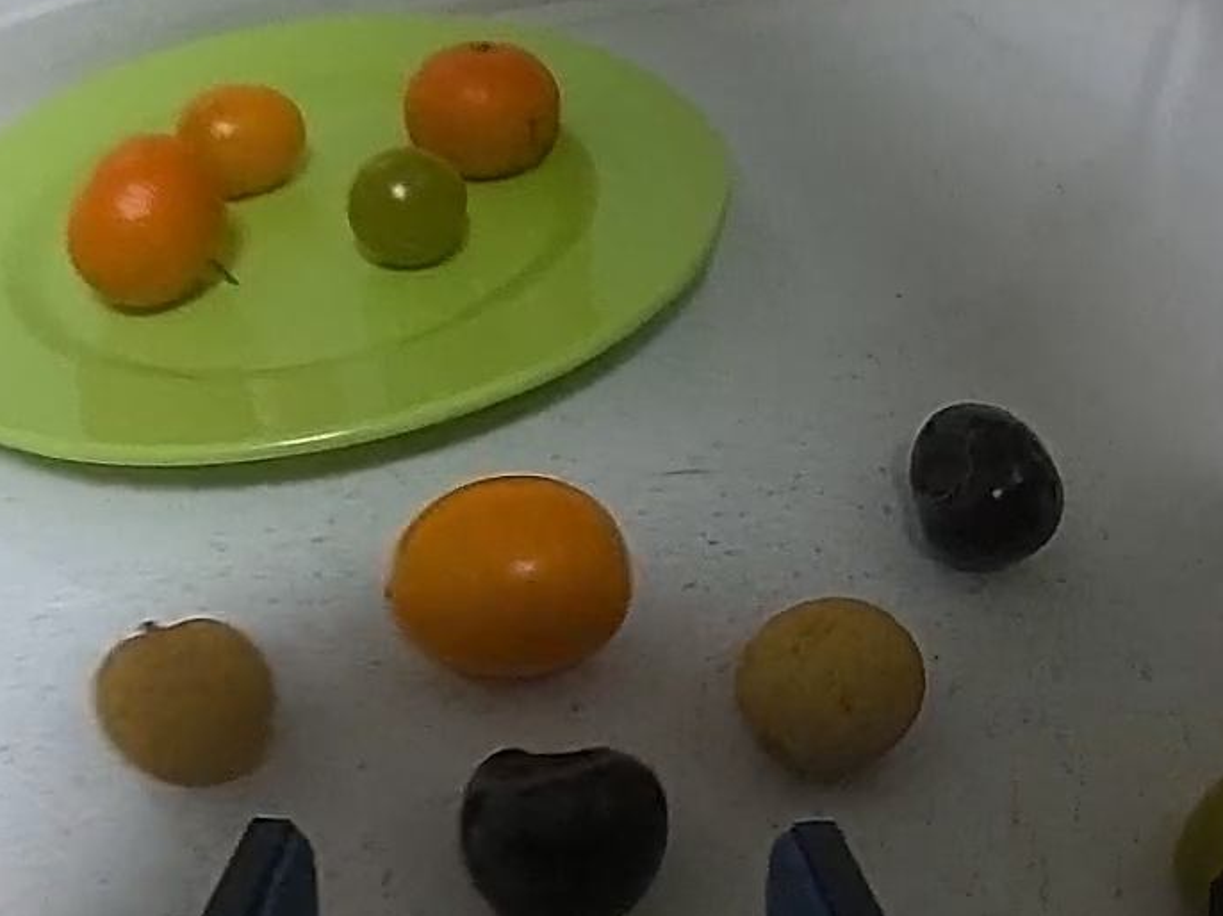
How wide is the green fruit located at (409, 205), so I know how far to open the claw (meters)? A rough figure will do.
I'd put it at 0.03m.
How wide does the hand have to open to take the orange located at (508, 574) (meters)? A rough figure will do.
0.04m wide.
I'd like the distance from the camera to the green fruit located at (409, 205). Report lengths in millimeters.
Maybe 235mm.
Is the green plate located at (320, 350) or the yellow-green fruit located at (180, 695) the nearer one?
The closer one is the yellow-green fruit.
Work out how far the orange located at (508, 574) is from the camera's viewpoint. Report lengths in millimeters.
Around 160mm.
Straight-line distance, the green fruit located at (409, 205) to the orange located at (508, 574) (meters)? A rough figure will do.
It's about 0.11m.
